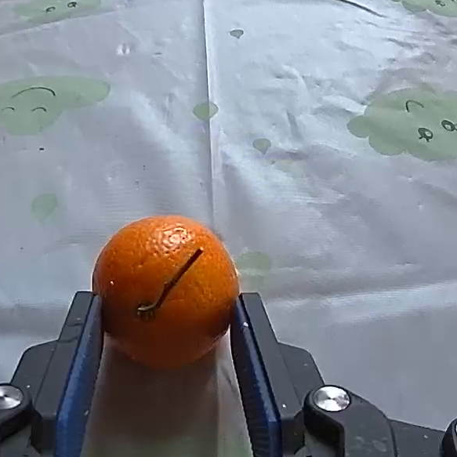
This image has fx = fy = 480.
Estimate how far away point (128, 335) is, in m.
0.12
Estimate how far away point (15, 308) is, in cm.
15.3
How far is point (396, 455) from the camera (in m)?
0.06
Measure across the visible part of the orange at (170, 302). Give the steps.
Physical size ≈ 4.1 cm
Edges: (148, 217), (187, 365)
Apparent size = √((187 - 148)² + (365 - 217)²) = 153 px
